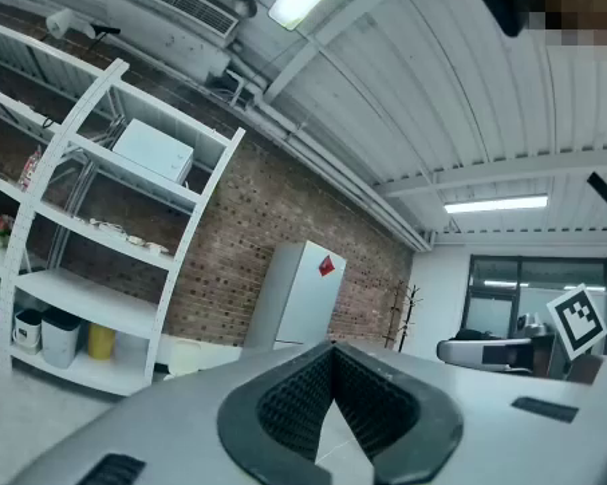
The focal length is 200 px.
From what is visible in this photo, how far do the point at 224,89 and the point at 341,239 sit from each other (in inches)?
89.13

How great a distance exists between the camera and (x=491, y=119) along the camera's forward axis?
1.186 metres

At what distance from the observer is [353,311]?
9.444ft

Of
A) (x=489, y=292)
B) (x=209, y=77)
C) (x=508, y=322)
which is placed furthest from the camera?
(x=489, y=292)

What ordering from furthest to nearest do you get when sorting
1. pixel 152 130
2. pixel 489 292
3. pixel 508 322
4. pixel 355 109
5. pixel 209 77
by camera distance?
pixel 489 292
pixel 508 322
pixel 355 109
pixel 209 77
pixel 152 130

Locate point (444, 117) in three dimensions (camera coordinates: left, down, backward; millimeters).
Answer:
(-1281, -1190, -1434)

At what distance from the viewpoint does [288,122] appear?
1.781 metres

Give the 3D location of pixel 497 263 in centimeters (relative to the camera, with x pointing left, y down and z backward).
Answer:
(-366.7, 40.0, -281.5)

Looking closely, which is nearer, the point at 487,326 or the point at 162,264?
the point at 162,264

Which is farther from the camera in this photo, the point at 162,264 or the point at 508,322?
the point at 508,322

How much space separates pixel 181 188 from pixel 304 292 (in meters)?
1.174

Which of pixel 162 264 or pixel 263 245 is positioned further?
pixel 263 245

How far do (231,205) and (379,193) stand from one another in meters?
2.063

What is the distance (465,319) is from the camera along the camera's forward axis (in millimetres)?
2880

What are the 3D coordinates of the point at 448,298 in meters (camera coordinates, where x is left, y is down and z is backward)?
(-2.707, 1.066, -3.161)

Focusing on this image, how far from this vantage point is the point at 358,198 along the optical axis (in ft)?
8.981

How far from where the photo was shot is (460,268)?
10.427 feet

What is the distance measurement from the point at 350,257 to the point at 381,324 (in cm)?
153.0

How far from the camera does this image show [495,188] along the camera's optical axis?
1.864 meters

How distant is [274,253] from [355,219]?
57.93 inches

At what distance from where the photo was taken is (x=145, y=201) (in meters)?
1.493

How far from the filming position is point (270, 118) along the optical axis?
1830 millimetres

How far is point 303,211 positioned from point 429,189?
161.1 cm
